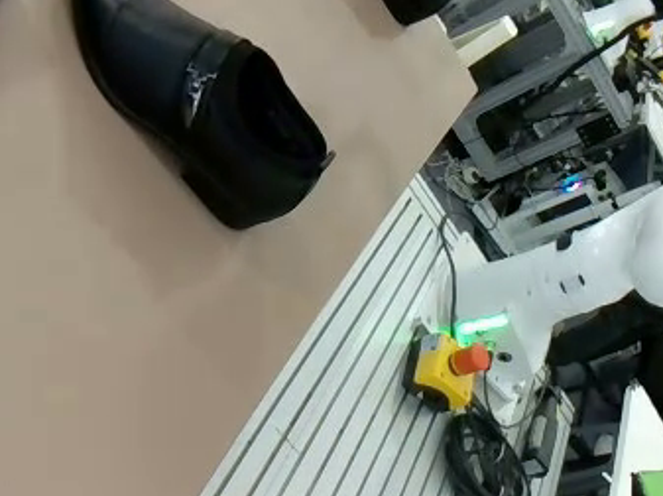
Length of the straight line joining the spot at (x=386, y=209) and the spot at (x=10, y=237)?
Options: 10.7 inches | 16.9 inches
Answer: 16.9 inches
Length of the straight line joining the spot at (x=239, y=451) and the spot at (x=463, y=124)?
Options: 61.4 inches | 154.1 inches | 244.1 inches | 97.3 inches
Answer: 97.3 inches
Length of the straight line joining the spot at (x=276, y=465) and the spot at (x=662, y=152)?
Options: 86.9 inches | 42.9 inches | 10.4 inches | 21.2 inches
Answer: 86.9 inches
